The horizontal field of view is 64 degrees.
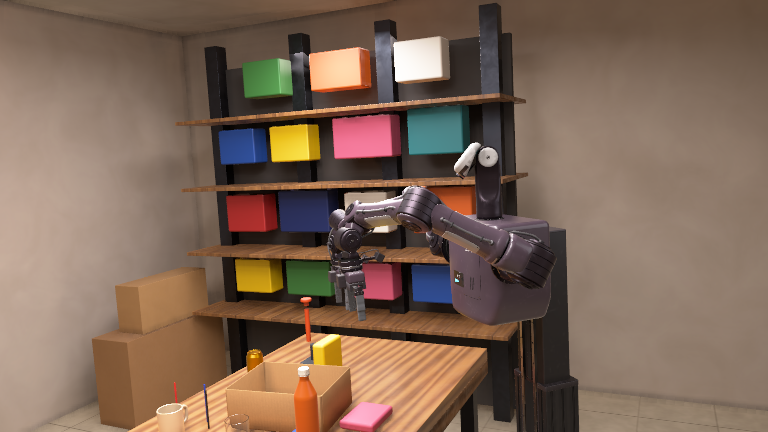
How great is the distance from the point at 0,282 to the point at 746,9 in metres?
4.485

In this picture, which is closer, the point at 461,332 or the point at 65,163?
the point at 461,332

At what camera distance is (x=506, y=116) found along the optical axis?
339.1 centimetres

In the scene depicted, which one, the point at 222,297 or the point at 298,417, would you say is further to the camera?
the point at 222,297

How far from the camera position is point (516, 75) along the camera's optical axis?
3.852 metres

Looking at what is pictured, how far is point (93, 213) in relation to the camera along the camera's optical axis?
4.164m

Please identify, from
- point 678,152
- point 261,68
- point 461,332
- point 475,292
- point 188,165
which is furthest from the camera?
point 188,165

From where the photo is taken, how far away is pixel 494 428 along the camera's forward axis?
345.3 cm

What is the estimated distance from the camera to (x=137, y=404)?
3.679 m

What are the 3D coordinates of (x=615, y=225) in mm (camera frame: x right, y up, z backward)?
(1409, -58, -3712)

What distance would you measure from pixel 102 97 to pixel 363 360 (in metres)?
2.892

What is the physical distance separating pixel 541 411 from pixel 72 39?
3.804 m

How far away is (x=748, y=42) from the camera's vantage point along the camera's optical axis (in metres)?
3.313

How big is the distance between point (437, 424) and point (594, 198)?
2.180 m

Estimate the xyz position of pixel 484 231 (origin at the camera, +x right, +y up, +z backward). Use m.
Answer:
(0.238, -0.037, -1.441)

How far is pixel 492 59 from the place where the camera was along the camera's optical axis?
330.6 cm

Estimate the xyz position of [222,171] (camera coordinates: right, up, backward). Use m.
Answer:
(-1.103, 0.304, -4.165)

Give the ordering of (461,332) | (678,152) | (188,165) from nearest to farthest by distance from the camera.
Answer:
(461,332) → (678,152) → (188,165)

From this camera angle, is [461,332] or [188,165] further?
[188,165]

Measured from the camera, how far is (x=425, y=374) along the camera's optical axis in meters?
2.354

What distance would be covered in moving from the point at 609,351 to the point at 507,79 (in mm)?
1817

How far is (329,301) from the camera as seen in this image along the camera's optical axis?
4024 millimetres

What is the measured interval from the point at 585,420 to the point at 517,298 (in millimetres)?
2294
